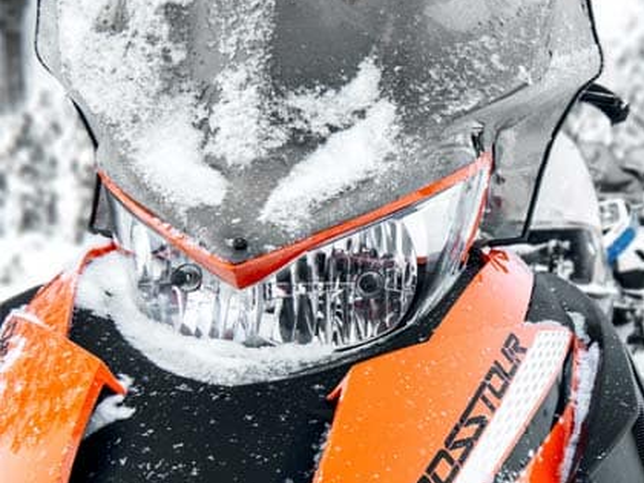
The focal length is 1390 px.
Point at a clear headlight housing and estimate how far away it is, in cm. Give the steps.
Position in the image: (313, 279)
Edges: (138, 301), (463, 255)
Apparent size = sqrt((463 - 138)^2 + (301 - 255)^2) = 328 px
True size ≈ 29.5 cm
Depth = focal length * true size / apparent size = 1390 * 29.5 / 328 = 125.0 cm
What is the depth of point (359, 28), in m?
1.304
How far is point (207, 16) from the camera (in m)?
1.316
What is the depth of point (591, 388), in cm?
136.5
